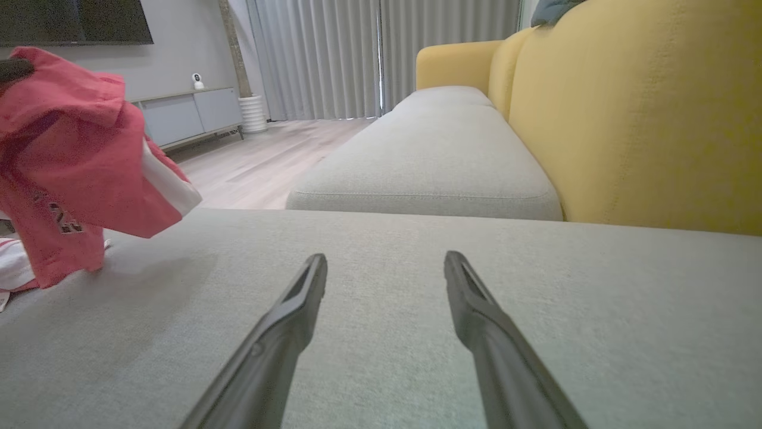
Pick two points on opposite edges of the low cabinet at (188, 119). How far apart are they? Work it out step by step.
True span ≈ 35.8 cm
Opposite edges: (183, 93), (193, 140)
Span in the image = √((193 - 183)² + (140 - 93)²) = 48 px
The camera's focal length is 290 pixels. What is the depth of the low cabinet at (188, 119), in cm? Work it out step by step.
Distance = focal length × true span / span in the image = 290 × 35.8 / 48 = 216.3 cm
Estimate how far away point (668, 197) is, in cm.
39.2
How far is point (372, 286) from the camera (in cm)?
24.7
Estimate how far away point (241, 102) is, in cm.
297.1
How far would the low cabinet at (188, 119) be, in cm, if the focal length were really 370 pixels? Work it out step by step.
Distance = focal length × true span / span in the image = 370 × 35.8 / 48 = 276.0 cm
